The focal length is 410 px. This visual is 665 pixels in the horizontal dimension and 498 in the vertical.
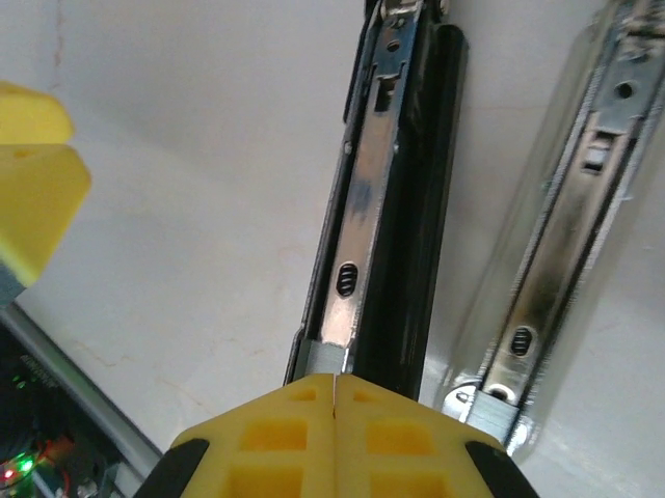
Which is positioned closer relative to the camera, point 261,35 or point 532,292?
point 532,292

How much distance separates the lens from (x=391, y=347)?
0.120 m

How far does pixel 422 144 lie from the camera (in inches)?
5.15

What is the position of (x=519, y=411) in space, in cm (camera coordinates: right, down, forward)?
(5.6, 4.8, 11.9)

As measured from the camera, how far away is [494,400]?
12.2 cm

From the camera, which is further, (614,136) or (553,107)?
(553,107)

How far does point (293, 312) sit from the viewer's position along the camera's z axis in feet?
0.627

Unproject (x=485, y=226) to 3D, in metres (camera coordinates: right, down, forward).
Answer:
(0.055, -0.008, 0.145)

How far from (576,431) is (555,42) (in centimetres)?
13.0

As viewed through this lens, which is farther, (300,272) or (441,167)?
(300,272)

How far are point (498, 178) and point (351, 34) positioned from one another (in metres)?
0.081

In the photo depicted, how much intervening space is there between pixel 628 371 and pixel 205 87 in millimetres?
210

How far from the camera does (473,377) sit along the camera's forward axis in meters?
0.147

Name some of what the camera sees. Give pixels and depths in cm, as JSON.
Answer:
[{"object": "stapler", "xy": [351, 239], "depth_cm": 11.5}]

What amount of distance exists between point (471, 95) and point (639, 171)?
0.187 ft

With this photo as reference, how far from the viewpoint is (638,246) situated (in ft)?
0.408

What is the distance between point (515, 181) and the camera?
13.8cm

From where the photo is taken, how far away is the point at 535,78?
13.2cm
